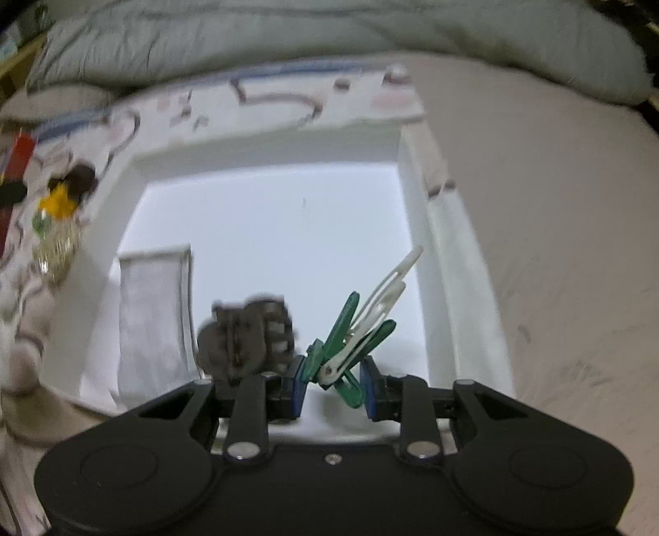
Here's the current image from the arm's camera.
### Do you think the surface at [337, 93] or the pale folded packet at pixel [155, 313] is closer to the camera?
the pale folded packet at pixel [155, 313]

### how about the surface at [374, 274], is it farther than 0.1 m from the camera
yes

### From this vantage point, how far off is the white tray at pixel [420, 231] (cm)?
around 24.1 cm

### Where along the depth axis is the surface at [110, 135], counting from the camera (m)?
around 0.385 m

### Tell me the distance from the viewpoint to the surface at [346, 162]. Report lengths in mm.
around 311 mm

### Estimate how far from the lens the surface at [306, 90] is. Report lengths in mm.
around 399 mm

